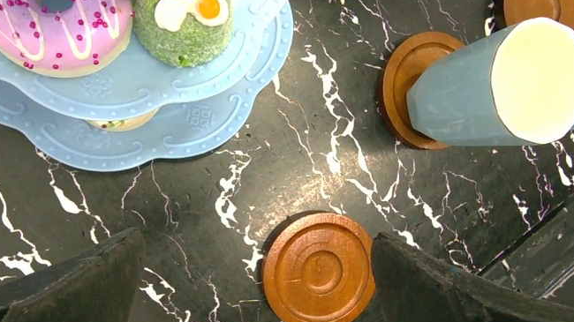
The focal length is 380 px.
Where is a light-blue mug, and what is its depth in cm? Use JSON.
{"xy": [499, 94], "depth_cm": 24.5}
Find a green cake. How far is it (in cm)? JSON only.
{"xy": [187, 48], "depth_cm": 19.6}
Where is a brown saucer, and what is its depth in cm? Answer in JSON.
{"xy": [317, 277], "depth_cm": 34.6}
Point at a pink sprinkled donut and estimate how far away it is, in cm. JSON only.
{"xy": [64, 43], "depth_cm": 16.8}
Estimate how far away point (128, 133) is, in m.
0.30
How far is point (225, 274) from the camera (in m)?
0.33
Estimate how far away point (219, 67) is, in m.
0.22
